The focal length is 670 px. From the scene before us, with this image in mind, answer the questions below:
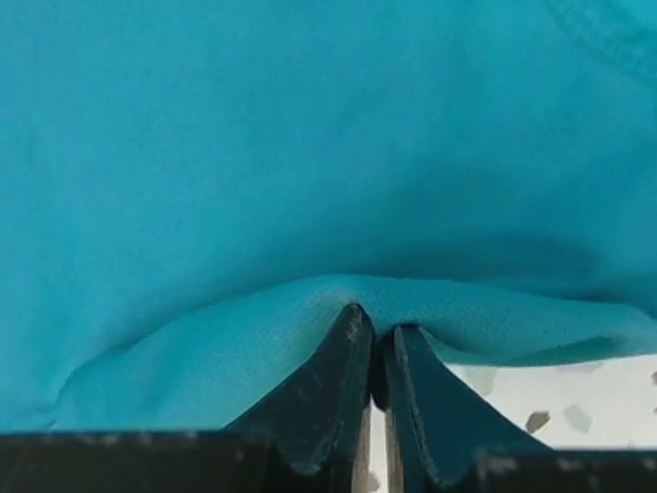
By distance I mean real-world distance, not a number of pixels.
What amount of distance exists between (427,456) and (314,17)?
15.1 centimetres

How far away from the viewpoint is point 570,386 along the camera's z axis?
0.21 metres

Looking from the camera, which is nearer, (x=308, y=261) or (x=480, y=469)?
(x=480, y=469)

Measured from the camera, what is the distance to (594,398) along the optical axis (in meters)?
0.21

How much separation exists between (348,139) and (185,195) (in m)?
0.06

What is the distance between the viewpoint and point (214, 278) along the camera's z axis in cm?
22.3

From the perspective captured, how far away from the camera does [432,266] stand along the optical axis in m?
0.21

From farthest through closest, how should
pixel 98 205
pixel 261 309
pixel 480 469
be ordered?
1. pixel 98 205
2. pixel 261 309
3. pixel 480 469

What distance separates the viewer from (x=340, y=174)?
0.20m

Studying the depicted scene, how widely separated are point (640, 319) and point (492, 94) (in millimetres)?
77

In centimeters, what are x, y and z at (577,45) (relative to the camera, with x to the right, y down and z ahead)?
(6.8, -5.5, 17.8)

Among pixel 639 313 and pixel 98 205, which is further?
pixel 98 205

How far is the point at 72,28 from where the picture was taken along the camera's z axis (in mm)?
210

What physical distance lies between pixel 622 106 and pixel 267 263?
116 mm

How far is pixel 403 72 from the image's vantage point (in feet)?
0.63

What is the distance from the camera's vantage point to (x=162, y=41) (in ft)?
0.67

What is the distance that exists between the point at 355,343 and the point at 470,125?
0.320ft

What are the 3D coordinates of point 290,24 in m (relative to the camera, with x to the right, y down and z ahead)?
(-0.011, -0.064, 0.195)

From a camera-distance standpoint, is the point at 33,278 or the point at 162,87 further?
the point at 33,278

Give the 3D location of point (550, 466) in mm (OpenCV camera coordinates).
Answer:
(11, 11, 32)

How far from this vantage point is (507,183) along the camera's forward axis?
0.19 metres

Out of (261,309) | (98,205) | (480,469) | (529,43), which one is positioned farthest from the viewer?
(98,205)

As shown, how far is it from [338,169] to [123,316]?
9.2cm
